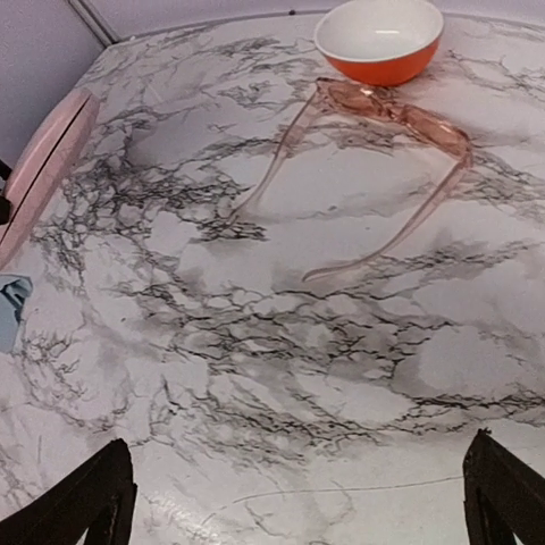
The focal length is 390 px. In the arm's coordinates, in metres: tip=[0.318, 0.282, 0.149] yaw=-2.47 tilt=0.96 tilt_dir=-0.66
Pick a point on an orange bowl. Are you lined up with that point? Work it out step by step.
Orange bowl: at (380, 42)
Where the gripper would land, going straight down: (373, 457)
Gap right in the picture ≈ 0.053 m
Gap up in the picture ≈ 0.348 m
Picture right, in the arm's axes = (cos(yaw), sin(yaw)) = (cos(-2.47), sin(-2.47)) = (-0.783, -0.622)
Picture up, in the arm's axes = (-sin(yaw), cos(yaw)) = (0.622, -0.783)
Move = gap right * picture right + gap up * picture up = 0.053 * (-0.783, -0.622) + 0.348 * (0.622, -0.783) = (0.175, -0.305) m
Target = tip + move = (0.318, 0.282) + (0.175, -0.305) = (0.493, -0.023) m
Distance to move = sqrt(0.175^2 + (-0.305)^2) = 0.352 m
Lined up (within 0.02 m)? 0.352 >= 0.02, so no
